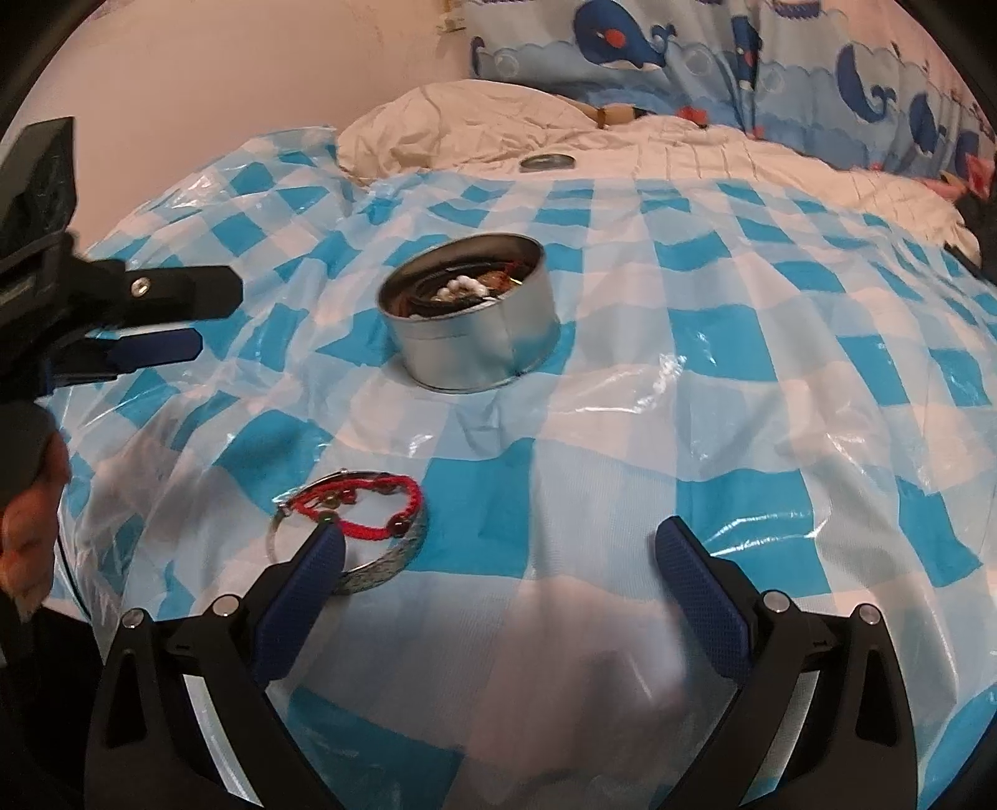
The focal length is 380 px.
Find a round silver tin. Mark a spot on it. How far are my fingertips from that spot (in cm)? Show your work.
Where the fingertips would meet: at (504, 523), depth: about 12.9 cm
Round silver tin: at (490, 344), depth: about 18.5 cm
Ahead = object depth - fingertip depth = 18.5 - 12.9 = 5.6 cm
Right of the fingertips: about -0.6 cm
Down from the fingertips: about -7.2 cm
Total distance = sqrt(ahead^2 + right^2 + down^2) = sqrt(5.6^2 + (-0.6)^2 + (-7.2)^2) = 9.1 cm
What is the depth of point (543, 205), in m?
0.390
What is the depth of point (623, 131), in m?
0.664
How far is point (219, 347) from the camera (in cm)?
28.4
